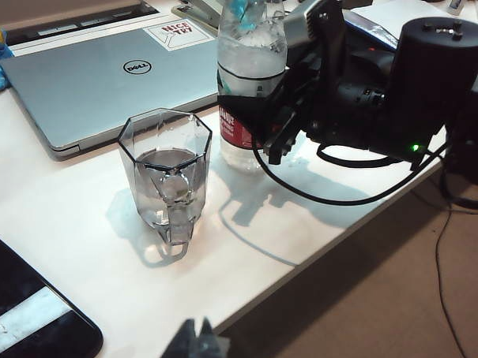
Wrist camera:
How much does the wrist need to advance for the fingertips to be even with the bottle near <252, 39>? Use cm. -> 27.0 cm ahead.
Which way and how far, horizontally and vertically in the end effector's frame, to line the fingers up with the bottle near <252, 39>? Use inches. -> You'd move 1.0 in right and 1.7 in up.
